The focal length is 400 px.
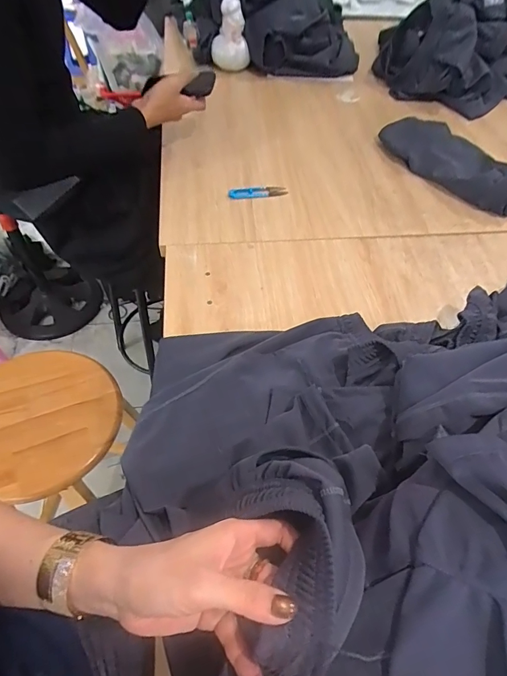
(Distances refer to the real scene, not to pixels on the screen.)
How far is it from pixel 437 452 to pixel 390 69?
1120mm

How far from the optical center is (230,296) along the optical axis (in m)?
0.677

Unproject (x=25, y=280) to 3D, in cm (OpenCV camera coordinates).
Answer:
(-88.6, -21.5, 166.0)

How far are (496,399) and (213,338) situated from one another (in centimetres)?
37.3

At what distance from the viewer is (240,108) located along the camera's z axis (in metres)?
1.102

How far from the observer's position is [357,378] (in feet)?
1.666

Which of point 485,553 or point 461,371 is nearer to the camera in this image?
point 485,553

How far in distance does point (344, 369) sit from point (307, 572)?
326 mm

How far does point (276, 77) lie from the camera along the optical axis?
116.1 centimetres

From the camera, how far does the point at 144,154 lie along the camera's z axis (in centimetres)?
102.1

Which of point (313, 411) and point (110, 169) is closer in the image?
point (313, 411)

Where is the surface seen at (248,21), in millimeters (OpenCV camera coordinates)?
(-10, -808, 1115)

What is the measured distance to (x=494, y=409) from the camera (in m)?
0.372

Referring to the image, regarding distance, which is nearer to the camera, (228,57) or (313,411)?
(313,411)

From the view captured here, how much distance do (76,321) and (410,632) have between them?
1.603 meters

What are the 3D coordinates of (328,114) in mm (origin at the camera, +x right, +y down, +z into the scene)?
(193, -554, 1055)

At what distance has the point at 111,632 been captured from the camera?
1.250 feet

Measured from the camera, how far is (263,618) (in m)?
0.223

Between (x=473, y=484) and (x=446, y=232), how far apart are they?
0.612 m

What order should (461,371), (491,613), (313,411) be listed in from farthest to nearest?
(313,411) > (461,371) > (491,613)

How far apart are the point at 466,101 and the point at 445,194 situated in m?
0.403

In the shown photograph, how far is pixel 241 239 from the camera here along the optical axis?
76.0 centimetres

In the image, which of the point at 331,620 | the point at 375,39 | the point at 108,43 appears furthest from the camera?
the point at 108,43
